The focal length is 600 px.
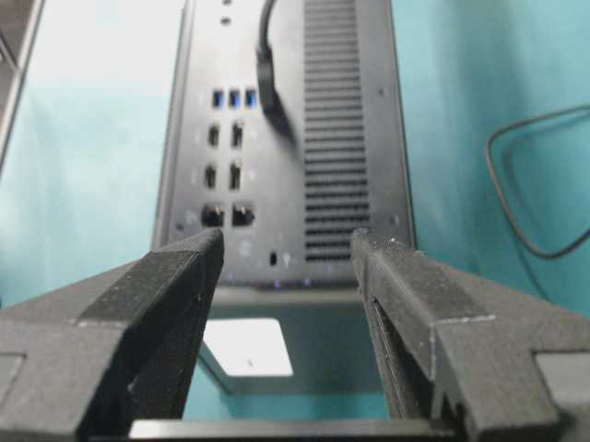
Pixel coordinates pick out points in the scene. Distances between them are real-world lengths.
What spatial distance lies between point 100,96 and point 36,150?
77 mm

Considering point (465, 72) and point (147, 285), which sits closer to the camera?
point (147, 285)

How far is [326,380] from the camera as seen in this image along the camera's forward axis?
38.6cm

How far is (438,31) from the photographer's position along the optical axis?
58.2 cm

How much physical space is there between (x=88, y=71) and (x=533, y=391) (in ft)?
1.901

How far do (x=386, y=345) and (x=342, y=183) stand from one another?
165mm

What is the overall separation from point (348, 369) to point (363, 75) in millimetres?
173

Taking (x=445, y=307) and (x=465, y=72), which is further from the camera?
(x=465, y=72)

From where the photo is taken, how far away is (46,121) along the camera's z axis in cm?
55.2

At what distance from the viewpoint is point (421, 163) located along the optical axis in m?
0.513

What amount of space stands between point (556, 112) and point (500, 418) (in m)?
0.519

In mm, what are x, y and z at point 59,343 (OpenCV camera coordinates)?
(-30, 15, 79)

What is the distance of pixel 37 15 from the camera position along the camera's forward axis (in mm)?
610

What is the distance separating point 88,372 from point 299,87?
0.834 ft

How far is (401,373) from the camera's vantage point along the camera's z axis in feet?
0.388

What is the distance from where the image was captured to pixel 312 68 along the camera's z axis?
31.4cm

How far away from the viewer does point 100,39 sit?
1.956 feet

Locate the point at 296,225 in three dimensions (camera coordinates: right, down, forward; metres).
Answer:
(0.002, -0.003, 0.278)

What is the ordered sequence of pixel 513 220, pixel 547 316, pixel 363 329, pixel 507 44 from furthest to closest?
pixel 507 44
pixel 513 220
pixel 363 329
pixel 547 316

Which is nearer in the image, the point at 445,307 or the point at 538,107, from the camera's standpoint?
the point at 445,307

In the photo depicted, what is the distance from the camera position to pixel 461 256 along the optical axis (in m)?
0.471

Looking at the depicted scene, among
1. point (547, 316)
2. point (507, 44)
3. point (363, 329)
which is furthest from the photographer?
point (507, 44)

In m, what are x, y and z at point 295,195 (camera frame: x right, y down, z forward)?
(0.002, -0.017, 0.283)
